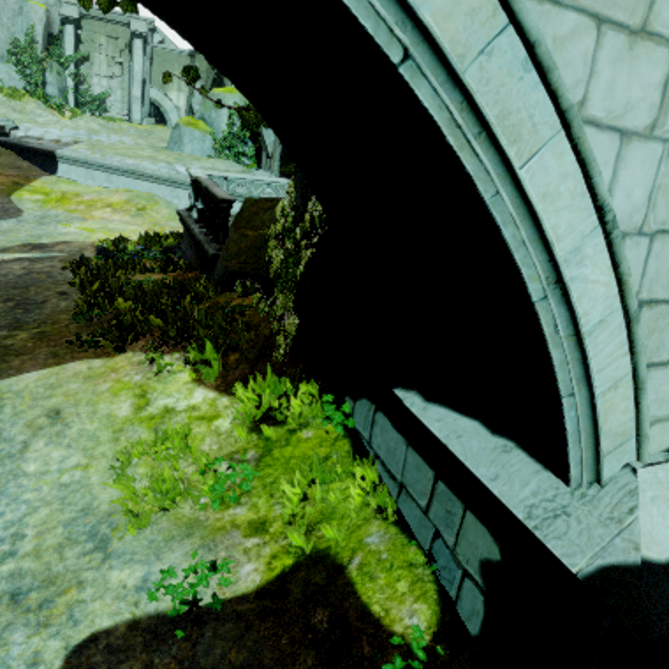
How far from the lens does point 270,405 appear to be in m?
6.34

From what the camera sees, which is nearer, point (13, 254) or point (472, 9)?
point (472, 9)

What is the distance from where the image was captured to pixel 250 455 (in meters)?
6.04

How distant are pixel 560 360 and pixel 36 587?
4.54 m

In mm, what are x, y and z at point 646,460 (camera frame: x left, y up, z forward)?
(-2004, -804, 3449)

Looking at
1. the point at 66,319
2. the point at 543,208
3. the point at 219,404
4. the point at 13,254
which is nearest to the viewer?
the point at 543,208

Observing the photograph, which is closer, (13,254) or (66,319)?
(66,319)

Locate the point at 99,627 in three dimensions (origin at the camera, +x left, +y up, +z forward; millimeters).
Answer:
(1727, -2187, 4685)

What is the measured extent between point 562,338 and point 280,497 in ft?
11.5

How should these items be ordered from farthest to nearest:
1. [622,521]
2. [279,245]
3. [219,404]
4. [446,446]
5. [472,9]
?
[279,245], [219,404], [446,446], [622,521], [472,9]

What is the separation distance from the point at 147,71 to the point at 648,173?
124 feet

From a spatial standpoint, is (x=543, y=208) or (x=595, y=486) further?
(x=595, y=486)

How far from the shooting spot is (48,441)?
6.36m

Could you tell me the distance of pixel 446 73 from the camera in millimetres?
2072

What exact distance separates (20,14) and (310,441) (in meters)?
33.7

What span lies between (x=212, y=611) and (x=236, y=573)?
349mm

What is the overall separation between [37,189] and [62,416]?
44.5 ft

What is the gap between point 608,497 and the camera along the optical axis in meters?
3.37

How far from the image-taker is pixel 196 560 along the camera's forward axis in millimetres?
5107

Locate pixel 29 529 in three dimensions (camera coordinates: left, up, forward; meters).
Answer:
(2.65, -1.69, 5.51)

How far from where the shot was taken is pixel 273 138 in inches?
780

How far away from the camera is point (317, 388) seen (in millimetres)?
6558

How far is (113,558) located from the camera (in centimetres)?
520
